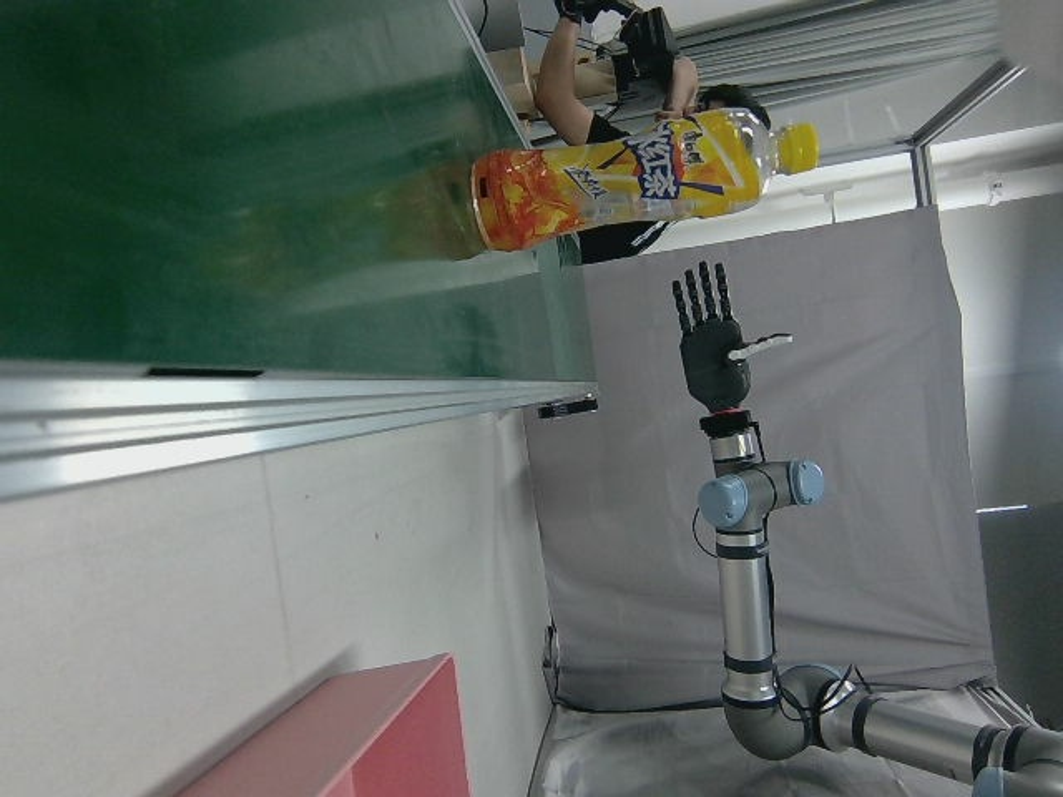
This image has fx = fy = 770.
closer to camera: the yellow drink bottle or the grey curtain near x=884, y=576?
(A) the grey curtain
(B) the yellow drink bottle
(B) the yellow drink bottle
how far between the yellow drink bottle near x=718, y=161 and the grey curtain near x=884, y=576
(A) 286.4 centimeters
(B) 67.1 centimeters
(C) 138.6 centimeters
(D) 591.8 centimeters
(C) 138.6 centimeters
